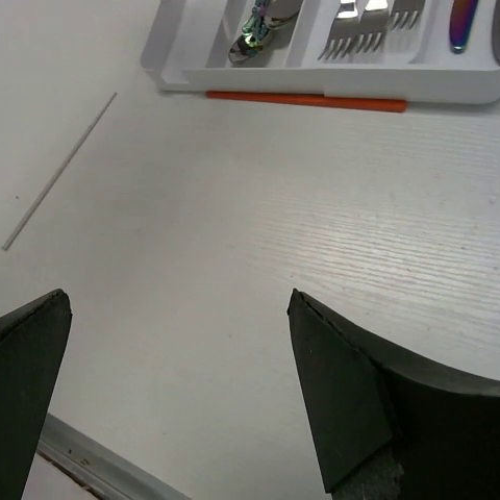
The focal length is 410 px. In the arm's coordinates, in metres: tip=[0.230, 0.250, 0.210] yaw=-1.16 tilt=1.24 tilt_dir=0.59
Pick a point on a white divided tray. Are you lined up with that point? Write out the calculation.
White divided tray: pixel (194, 31)
Going straight down, the gripper lands at: (301, 347)
Gap right in the picture: about -0.088 m
Gap up in the picture: about 0.338 m
Picture right, in the arm's axes = (cos(yaw), sin(yaw)) = (cos(-1.16), sin(-1.16)) = (0.399, -0.917)
Picture up, in the arm's axes = (-sin(yaw), cos(yaw)) = (0.917, 0.399)
Move = gap right * picture right + gap up * picture up = -0.088 * (0.399, -0.917) + 0.338 * (0.917, 0.399) = (0.275, 0.216) m
New position = tip + move = (0.230, 0.250) + (0.275, 0.216) = (0.505, 0.466) m
Distance to move = sqrt(0.275^2 + 0.216^2) = 0.350 m
Lined up (within 0.02 m)? 0.350 >= 0.02, so no
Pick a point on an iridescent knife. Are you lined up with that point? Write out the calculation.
Iridescent knife: pixel (458, 33)
Going straight down, the gripper lands at: (301, 347)
Gap right in the picture: about 0.143 m
Gap up in the picture: about 0.233 m
Picture right, in the arm's axes = (cos(yaw), sin(yaw)) = (cos(-1.16), sin(-1.16)) = (0.399, -0.917)
Picture up, in the arm's axes = (-sin(yaw), cos(yaw)) = (0.917, 0.399)
Move = gap right * picture right + gap up * picture up = 0.143 * (0.399, -0.917) + 0.233 * (0.917, 0.399) = (0.271, -0.038) m
New position = tip + move = (0.230, 0.250) + (0.271, -0.038) = (0.501, 0.212) m
Distance to move = sqrt(0.271^2 + (-0.038)^2) = 0.274 m
Lined up (within 0.02 m)? 0.274 >= 0.02, so no
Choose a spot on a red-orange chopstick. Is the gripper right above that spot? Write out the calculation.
Red-orange chopstick: pixel (301, 99)
Going straight down, the gripper lands at: (301, 347)
Gap right in the picture: about 0.018 m
Gap up in the picture: about 0.218 m
Picture right, in the arm's axes = (cos(yaw), sin(yaw)) = (cos(-1.16), sin(-1.16)) = (0.399, -0.917)
Picture up, in the arm's axes = (-sin(yaw), cos(yaw)) = (0.917, 0.399)
Move = gap right * picture right + gap up * picture up = 0.018 * (0.399, -0.917) + 0.218 * (0.917, 0.399) = (0.207, 0.070) m
New position = tip + move = (0.230, 0.250) + (0.207, 0.070) = (0.437, 0.320) m
Distance to move = sqrt(0.207^2 + 0.070^2) = 0.219 m
Lined up (within 0.02 m)? 0.219 >= 0.02, so no
